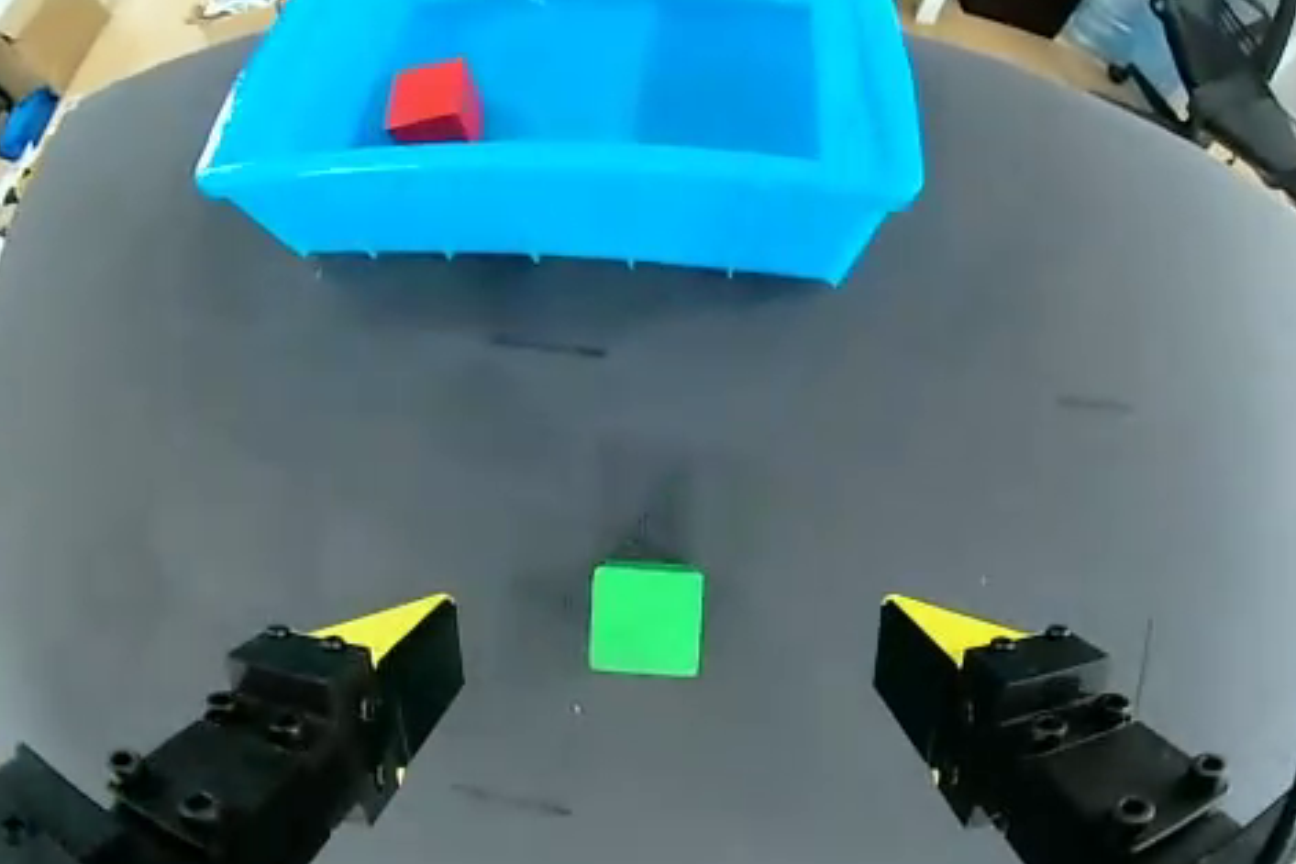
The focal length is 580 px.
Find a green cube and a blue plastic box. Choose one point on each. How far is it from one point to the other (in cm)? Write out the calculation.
Green cube: at (648, 617), depth ≈ 14.6 cm
Blue plastic box: at (548, 210), depth ≈ 16.0 cm
Offset in the image plane ≈ 11.7 cm
Depth offset = 16.0 − 14.6 = 1.4 cm
Straight-line distance = √(offset in the image plane² + depth offset²) = √(11.7² + 1.4²) = 11.8 cm
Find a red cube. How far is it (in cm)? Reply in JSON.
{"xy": [430, 97], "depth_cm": 17.7}
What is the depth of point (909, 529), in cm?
17.9
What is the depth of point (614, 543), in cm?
17.6
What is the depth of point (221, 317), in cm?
18.5
